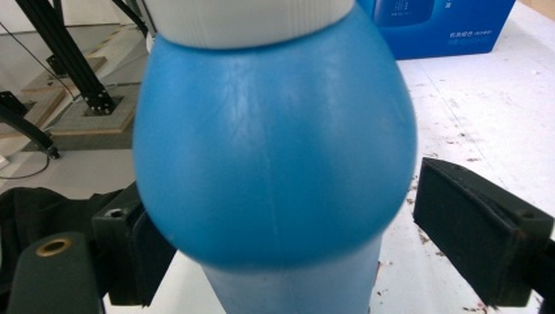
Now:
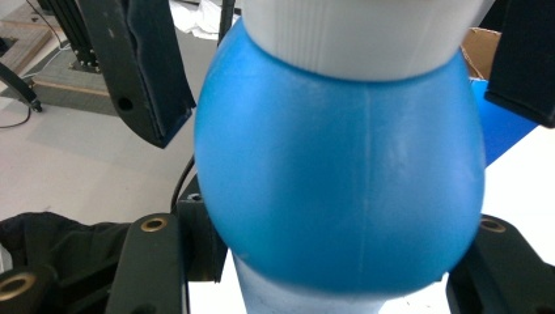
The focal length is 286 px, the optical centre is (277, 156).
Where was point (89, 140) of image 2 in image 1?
[104, 174]
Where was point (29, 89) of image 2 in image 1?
[47, 138]
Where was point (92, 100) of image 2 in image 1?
[104, 139]
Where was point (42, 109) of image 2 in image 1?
[59, 155]
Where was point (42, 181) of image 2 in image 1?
hidden
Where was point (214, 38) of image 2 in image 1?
hidden
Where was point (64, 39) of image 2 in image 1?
[77, 94]
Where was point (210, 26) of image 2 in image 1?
hidden
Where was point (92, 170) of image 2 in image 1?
hidden
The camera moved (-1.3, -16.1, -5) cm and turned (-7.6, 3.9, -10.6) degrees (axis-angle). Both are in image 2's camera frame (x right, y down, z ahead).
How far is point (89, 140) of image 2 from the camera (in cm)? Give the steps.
Match in image 1: (104, 174)
Lens distortion: small
Without the rotation = (104, 174) rotated by (7.6, -3.9, 10.6) degrees = (78, 100)
Disparity in y = 100 − 140 = -40 px
Pixels from centre = 100 − 156 = -56 px
Depth = (focal length × move down − pixels from centre × move ahead) ÷ disparity = (286 × (-16.1) − (-56) × (-5)) ÷ (-40) = (-4604.6 − 280) ÷ (-40) = -4884.6 ÷ (-40) = 122.1 cm
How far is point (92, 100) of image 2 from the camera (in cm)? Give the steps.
Match in image 1: (104, 139)
Lens distortion: small
Without the rotation = (104, 139) rotated by (7.6, -3.9, 10.6) degrees = (82, 63)
Disparity in y = 63 − 100 = -37 px
Pixels from centre = 63 − 156 = -93 px
Depth = (focal length × move down − pixels from centre × move ahead) ÷ disparity = (286 × (-16.1) − (-93) × (-5)) ÷ (-37) = (-4604.6 − 465) ÷ (-37) = -5069.6 ÷ (-37) = 137.0 cm
